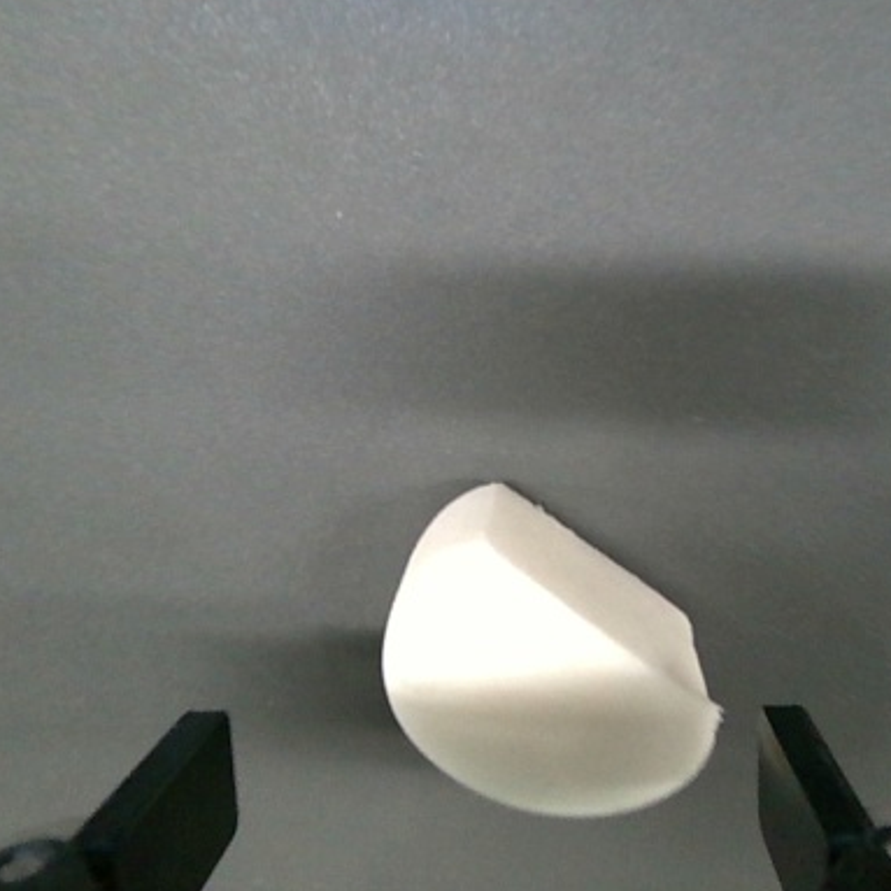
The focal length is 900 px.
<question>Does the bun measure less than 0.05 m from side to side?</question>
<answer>No.</answer>
